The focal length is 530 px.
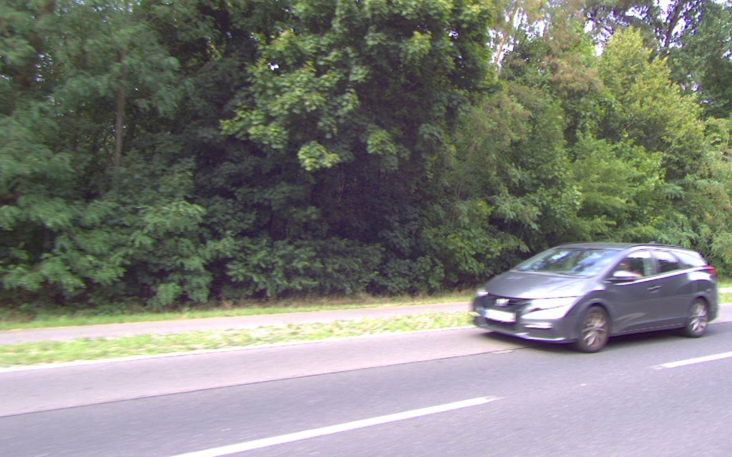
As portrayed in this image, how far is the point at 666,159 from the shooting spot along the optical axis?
79.1 ft

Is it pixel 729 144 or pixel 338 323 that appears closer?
pixel 338 323

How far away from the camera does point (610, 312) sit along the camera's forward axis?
7551 millimetres

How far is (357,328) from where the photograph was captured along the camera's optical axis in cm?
821

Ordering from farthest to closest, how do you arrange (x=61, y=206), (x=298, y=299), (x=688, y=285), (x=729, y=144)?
1. (x=729, y=144)
2. (x=298, y=299)
3. (x=61, y=206)
4. (x=688, y=285)

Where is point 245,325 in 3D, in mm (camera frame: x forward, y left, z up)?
(8512, 1981, -1527)

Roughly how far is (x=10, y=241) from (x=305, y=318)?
7.57m

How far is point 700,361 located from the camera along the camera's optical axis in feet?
21.6

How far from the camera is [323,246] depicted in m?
15.4

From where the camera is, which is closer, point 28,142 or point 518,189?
point 28,142

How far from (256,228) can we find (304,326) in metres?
7.29

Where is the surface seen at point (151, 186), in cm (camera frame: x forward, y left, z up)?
(1354, 564, 106)

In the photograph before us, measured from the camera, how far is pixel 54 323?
350 inches

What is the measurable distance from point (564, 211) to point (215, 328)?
13641mm

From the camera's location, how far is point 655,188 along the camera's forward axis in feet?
74.6

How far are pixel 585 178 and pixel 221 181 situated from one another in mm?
12536

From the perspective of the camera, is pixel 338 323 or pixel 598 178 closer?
pixel 338 323

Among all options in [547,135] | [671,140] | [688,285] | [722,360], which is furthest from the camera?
[671,140]

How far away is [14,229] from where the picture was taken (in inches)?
464

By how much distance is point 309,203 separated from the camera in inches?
611

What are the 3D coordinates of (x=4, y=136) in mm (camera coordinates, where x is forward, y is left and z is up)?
(9817, 6963, 1710)

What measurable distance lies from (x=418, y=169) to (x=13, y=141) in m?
9.92

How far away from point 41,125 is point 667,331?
1250 centimetres
